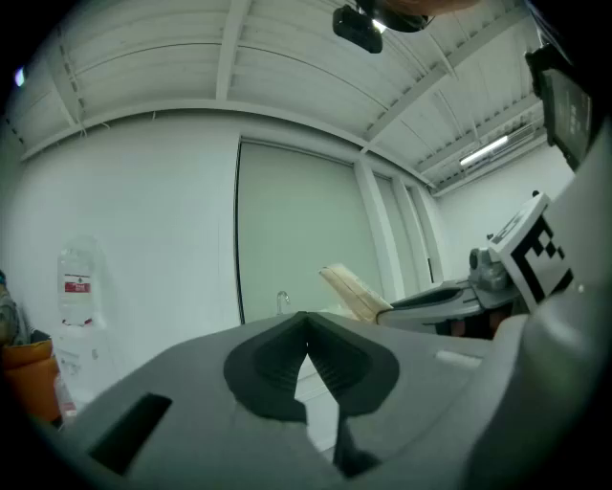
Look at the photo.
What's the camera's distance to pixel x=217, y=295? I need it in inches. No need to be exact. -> around 30 inches
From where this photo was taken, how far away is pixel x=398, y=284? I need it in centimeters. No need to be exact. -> around 156 centimeters
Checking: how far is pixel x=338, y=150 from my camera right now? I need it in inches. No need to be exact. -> around 70 inches
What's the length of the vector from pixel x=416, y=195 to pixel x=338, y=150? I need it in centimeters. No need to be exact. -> around 234 centimeters
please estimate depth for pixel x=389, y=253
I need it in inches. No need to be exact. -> around 64 inches
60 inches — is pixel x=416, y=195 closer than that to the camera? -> no
